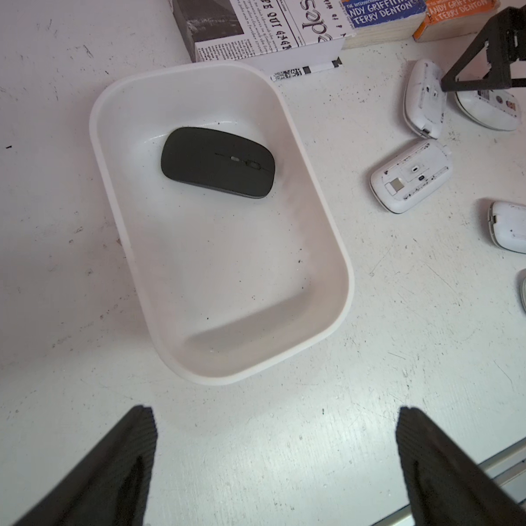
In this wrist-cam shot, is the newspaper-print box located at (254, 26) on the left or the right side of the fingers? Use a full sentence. To center on the newspaper-print box located at (254, 26), the arm must translate left.
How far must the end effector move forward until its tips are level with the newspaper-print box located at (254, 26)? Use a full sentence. In the pointing direction, the distance still to close between the jaws and the newspaper-print box located at (254, 26) is 32.2 centimetres.
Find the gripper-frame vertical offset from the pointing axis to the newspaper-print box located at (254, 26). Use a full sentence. Seen from the wrist camera, the newspaper-print box located at (254, 26) sits off the gripper axis vertically, at 15.2 centimetres up.
